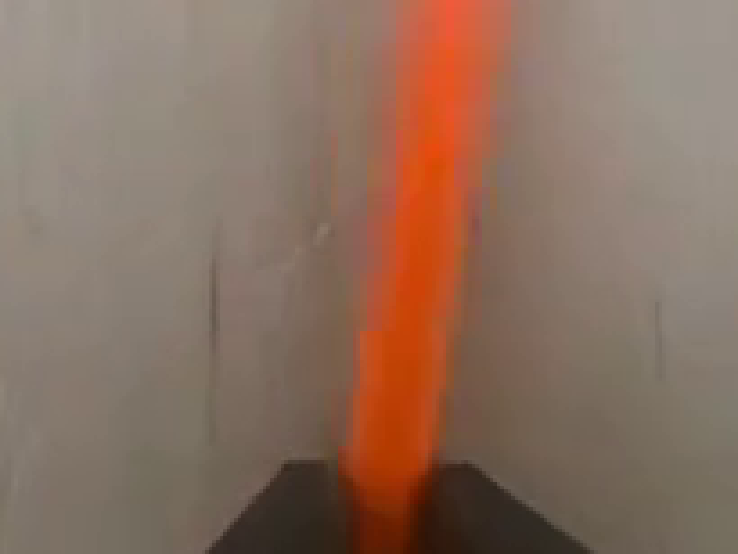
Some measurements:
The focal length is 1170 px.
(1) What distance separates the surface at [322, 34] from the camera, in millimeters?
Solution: 104mm
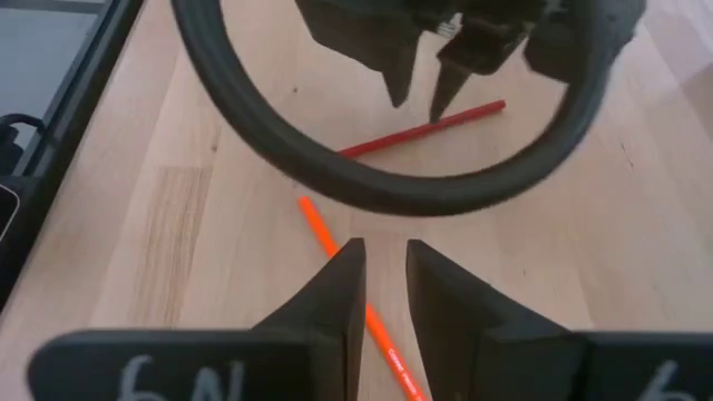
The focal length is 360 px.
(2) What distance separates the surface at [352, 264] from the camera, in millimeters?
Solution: 83mm
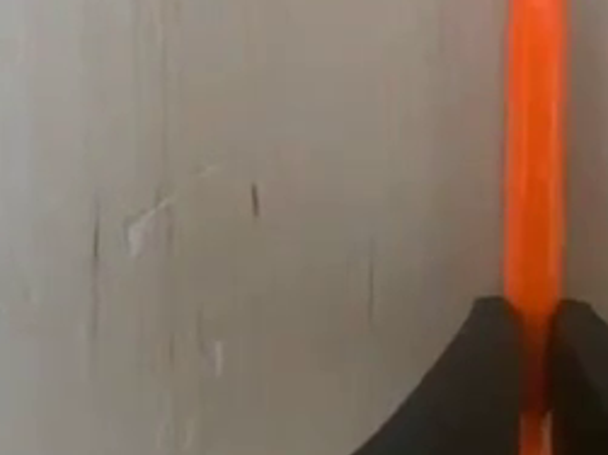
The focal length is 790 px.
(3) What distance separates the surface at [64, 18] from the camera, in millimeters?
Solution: 114mm
